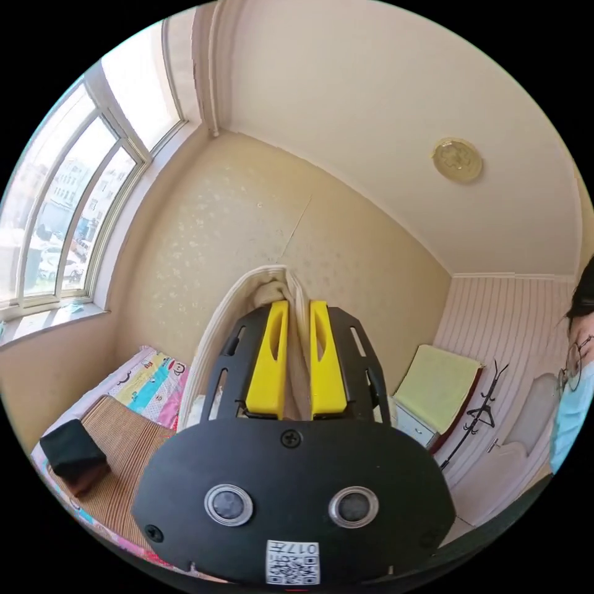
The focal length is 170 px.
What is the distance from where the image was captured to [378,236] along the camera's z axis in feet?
5.878

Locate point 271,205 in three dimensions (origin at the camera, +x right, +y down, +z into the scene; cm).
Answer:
(-25.1, -89.6, 144.6)

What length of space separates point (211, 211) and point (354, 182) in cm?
155.9

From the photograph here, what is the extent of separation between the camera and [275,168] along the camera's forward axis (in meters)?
1.441

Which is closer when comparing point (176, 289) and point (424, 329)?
point (176, 289)

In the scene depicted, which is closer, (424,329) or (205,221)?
(205,221)

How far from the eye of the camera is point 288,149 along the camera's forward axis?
4.794 ft

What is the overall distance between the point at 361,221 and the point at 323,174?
67.2 centimetres

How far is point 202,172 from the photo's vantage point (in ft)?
4.067

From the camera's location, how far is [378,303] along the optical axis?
71.03 inches

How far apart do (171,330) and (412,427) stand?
8.657 feet

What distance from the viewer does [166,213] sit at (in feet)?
3.850

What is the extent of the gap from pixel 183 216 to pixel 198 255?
40.7cm

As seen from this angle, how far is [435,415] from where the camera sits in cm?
131.5

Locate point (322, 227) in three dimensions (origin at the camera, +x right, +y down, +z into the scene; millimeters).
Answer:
(221, -735, 1588)

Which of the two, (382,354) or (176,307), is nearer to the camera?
(176,307)

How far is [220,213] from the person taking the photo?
4.339 ft

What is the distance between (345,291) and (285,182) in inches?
48.88

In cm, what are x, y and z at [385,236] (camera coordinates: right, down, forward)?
(101.2, -79.1, 182.0)

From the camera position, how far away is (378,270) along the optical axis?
179.3cm

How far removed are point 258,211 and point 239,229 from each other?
24.7cm
